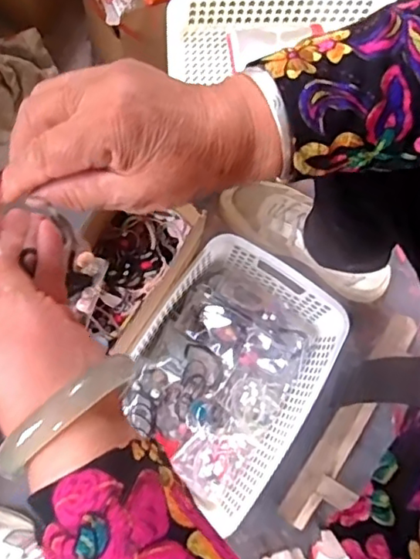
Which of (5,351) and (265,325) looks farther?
(265,325)

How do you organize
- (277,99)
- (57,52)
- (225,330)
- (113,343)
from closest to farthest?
(277,99) < (113,343) < (225,330) < (57,52)

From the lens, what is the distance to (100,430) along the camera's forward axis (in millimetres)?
252

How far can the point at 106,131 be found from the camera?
0.774 ft

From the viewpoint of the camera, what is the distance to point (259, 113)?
0.275 m

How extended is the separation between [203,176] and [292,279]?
0.471 meters

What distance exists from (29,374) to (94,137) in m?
0.108

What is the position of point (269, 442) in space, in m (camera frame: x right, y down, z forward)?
(0.064, 0.183, 0.711)

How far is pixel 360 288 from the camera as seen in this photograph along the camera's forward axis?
775 millimetres

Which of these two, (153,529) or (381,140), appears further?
(381,140)

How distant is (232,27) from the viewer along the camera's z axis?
65.1 centimetres

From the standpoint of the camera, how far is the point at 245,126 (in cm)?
27.0

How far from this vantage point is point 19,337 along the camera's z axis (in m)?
0.253

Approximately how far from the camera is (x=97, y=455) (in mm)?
244

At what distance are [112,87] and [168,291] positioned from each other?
48.3 cm

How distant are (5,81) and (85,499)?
683 millimetres

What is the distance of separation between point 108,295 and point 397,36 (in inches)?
19.13

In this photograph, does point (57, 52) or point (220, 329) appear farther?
point (57, 52)

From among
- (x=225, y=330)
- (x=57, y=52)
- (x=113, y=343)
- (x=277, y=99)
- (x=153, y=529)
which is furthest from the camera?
(x=57, y=52)

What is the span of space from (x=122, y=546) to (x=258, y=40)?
0.584 meters

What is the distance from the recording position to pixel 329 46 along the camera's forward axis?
0.289 metres

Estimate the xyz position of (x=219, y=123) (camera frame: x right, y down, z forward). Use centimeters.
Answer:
(0.5, -7.5, 26.3)

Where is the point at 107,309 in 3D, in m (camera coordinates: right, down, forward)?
(-0.125, 0.034, 0.686)
